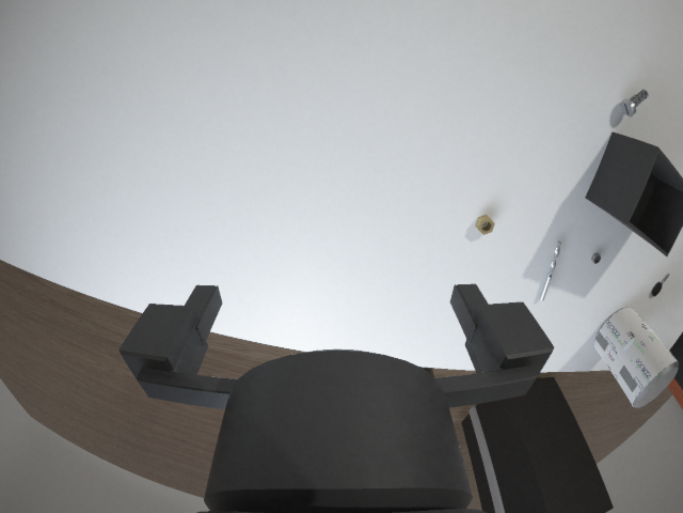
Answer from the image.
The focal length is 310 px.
### Relative to the bolt located at (631,105), how far back does the can located at (635,356) sit?
~67 millimetres.

### How far do you reckon the key located at (658,286) is from the nut located at (488,227)?
~314 millimetres.

### What's the depth of the bin located at (628,185) in this frame?
~155 millimetres.

### What's the distance to the key located at (658,286) from the camera position?
~246 millimetres.

### Let me know the depth of the nut located at (488,227).
~217 millimetres.

### Quick one: depth of the spot at pixel (337,141)?
~192 millimetres.

### depth of the spot at pixel (598,162)
~187 millimetres.

### The spot at pixel (467,80) — depth?
~168 millimetres.

